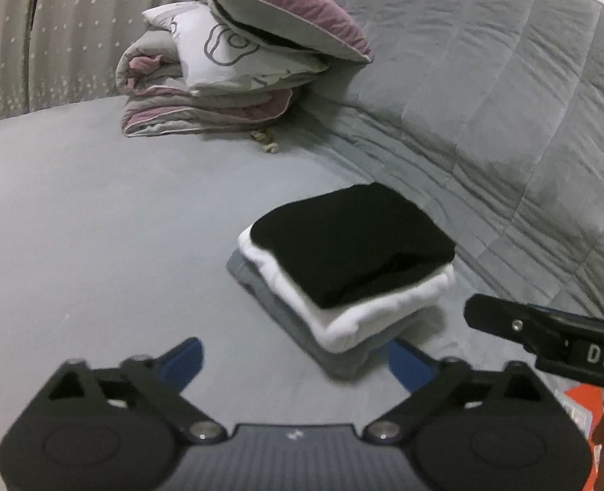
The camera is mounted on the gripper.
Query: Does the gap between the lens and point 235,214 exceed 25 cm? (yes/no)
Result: yes
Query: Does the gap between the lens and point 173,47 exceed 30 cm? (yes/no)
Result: yes
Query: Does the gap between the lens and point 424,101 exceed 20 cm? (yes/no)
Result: yes
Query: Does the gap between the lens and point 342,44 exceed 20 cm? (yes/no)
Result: yes
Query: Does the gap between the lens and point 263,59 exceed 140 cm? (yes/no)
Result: no
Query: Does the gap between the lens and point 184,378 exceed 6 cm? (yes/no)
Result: yes
